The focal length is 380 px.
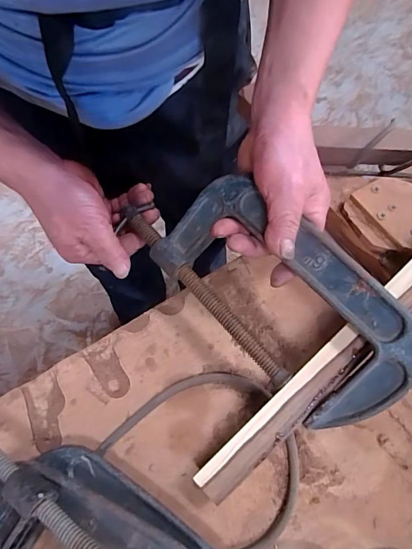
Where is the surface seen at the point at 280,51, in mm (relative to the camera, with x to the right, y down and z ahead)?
(61, -174, 316)

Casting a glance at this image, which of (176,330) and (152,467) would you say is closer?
(152,467)

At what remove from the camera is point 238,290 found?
405 mm

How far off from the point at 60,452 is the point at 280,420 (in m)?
0.193

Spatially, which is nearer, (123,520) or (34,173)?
(123,520)

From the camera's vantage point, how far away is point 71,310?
119.7 centimetres

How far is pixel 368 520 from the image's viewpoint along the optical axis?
1.016 ft

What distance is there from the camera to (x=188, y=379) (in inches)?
14.51

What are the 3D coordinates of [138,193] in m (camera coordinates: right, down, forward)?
(-0.066, -0.078, 0.395)

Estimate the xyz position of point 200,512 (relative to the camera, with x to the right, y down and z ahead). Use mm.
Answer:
(-4, 209, 319)

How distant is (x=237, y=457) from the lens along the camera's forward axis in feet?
0.994

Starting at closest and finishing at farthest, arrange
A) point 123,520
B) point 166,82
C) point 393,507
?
point 123,520 < point 393,507 < point 166,82

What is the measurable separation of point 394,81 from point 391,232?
146.2cm

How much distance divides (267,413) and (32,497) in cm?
18.5

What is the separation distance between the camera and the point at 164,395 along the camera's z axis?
0.363 m

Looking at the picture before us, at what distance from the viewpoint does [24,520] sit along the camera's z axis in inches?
10.77

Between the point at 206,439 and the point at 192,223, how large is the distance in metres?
0.200

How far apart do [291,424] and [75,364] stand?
216mm

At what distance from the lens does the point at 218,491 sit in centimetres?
30.0

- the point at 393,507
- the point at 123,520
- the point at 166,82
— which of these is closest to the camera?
the point at 123,520

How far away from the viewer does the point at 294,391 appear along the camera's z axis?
30.7 cm

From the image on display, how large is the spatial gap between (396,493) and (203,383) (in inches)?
7.89
